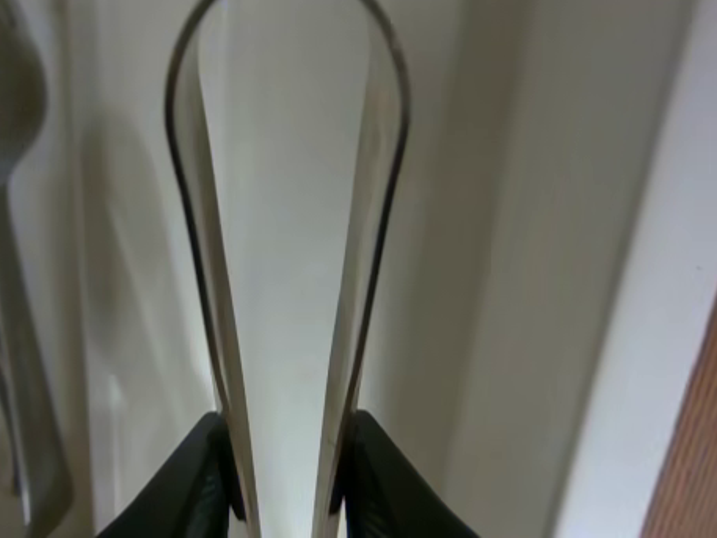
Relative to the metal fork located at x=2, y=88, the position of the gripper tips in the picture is lower.
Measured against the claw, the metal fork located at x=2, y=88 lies left.
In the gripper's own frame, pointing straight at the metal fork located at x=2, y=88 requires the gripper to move up.
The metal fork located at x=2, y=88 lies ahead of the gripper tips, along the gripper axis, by 7.5 cm.
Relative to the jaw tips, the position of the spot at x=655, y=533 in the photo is lower.
